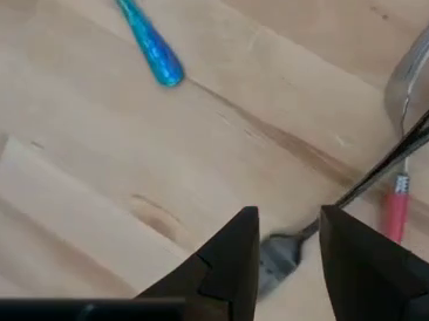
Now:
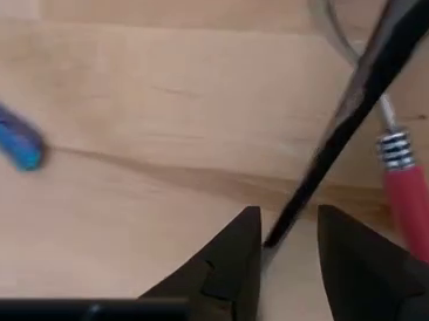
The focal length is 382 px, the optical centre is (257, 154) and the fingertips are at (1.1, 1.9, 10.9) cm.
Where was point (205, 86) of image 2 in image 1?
[310, 89]
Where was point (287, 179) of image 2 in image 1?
[337, 160]
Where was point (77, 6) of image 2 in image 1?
[250, 6]
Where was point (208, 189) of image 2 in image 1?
[287, 147]
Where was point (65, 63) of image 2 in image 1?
[223, 34]
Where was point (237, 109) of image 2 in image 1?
[323, 110]
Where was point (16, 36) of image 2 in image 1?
[196, 2]
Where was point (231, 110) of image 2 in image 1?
[320, 109]
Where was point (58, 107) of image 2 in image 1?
[204, 56]
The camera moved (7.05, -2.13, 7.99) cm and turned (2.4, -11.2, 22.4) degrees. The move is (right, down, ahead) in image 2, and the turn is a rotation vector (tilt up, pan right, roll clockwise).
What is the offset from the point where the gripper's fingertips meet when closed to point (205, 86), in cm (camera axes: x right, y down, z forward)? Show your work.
In image 1: (310, 89)
Lens distortion: small
With the camera's turn undone = (310, 89) rotated by (-2.4, 11.2, -22.4) degrees = (359, 72)
Parallax in x = 359 - 205 = 154 px
Pixels from centre = 359 - 257 = 102 px
Depth = (focal length · move right - pixels from centre · move ahead) / parallax = (382 · 7.05 - 102 · 7.99) / 154 = (2693.1 - 814.98) / 154 = 1878.12 / 154 = 12.2 cm
Right of the camera = (x - centre x) · depth / focal length = (205 - 257) · 12.2 / 382 = -1.7 cm
Down from the camera = (y - centre y) · depth / focal length = (86 - 154) · 12.2 / 382 = -2.2 cm
From the fingertips = (right, down, depth) - fingertips = (-1.7, -2.2, 12.2) - (1.1, 1.9, 10.9) = (-2.8, -4.1, 1.3) cm
Between the fingers? no
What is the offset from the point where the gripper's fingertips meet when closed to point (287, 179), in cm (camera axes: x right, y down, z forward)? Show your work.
In image 1: (337, 160)
Lens distortion: small
With the camera's turn undone = (337, 160) rotated by (-2.4, 11.2, -22.4) degrees = (416, 129)
Parallax in x = 416 - 287 = 129 px
Pixels from centre = 416 - 257 = 159 px
Depth = (focal length · move right - pixels from centre · move ahead) / parallax = (382 · 7.05 - 159 · 7.99) / 129 = (2693.1 - 1270.41) / 129 = 1422.69 / 129 = 11.0 cm
Right of the camera = (x - centre x) · depth / focal length = (287 - 257) · 11.0 / 382 = 0.9 cm
Down from the camera = (y - centre y) · depth / focal length = (179 - 154) · 11.0 / 382 = 0.7 cm
From the fingertips = (right, down, depth) - fingertips = (0.9, 0.7, 11.0) - (1.1, 1.9, 10.9) = (-0.2, -1.2, 0.1) cm
Between the fingers? maybe
